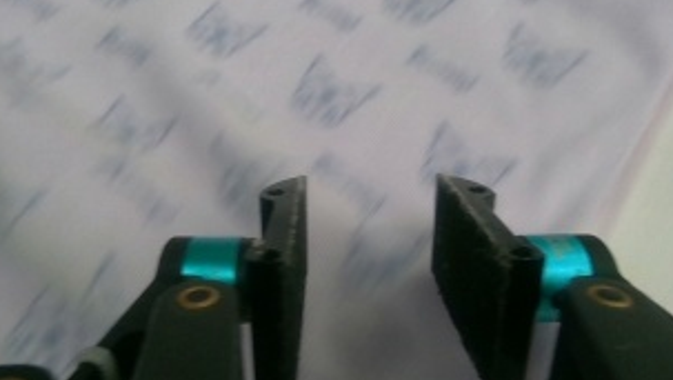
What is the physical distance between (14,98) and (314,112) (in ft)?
0.37

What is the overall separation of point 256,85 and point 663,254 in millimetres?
145

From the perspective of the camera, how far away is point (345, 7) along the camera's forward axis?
20.0 cm

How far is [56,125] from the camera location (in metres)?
0.17

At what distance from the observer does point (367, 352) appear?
0.13 m

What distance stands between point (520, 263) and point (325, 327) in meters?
0.07

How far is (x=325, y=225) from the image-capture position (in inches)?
6.00

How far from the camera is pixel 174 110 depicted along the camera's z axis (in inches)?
6.86

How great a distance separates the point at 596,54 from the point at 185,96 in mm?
156

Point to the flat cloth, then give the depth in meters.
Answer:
(187, 78), 0.181 meters

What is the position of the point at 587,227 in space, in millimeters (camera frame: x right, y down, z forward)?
(78, 12, 153)

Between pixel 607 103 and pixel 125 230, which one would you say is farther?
pixel 607 103

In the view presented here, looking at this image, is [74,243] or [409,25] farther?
[409,25]

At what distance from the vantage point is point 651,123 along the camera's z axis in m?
0.17

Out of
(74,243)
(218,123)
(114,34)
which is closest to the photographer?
(74,243)

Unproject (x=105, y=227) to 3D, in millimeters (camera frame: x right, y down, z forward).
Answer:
(-74, 12, 152)

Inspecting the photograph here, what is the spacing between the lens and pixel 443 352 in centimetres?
13.4

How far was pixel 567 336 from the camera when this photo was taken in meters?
0.07
